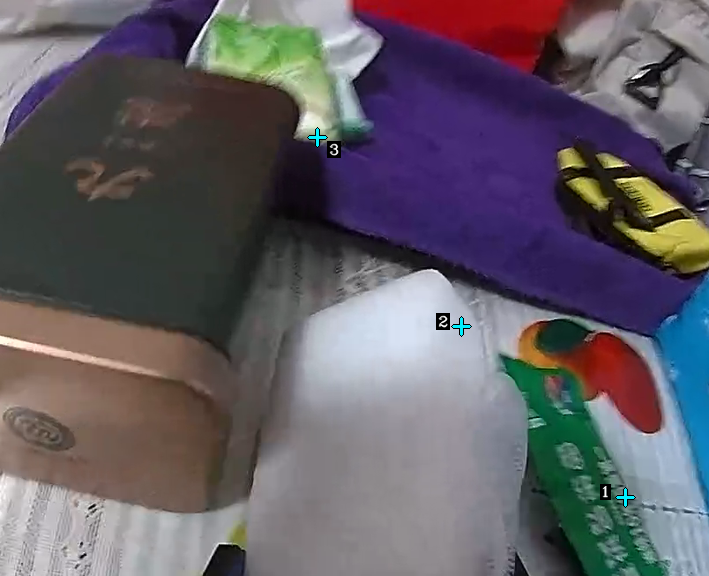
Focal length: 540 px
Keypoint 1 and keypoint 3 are 18 centimetres apart.
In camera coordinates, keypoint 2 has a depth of 12 centimetres.
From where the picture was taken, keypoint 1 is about 17 centimetres away.
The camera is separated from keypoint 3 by 22 centimetres.
